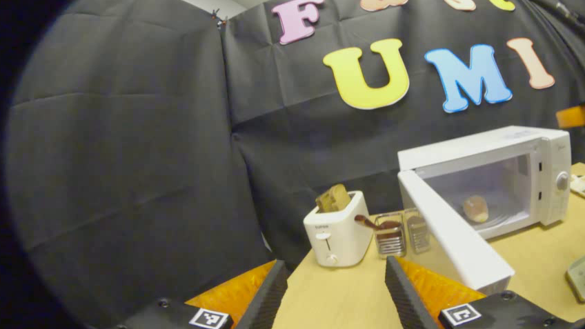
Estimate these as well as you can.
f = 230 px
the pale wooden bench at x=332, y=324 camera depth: 307 millimetres.
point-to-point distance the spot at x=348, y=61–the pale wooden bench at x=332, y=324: 979 millimetres.
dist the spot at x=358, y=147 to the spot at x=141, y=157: 764 millimetres.
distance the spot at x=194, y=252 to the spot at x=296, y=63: 935 millimetres.
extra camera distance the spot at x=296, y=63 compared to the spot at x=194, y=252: 237 millimetres.
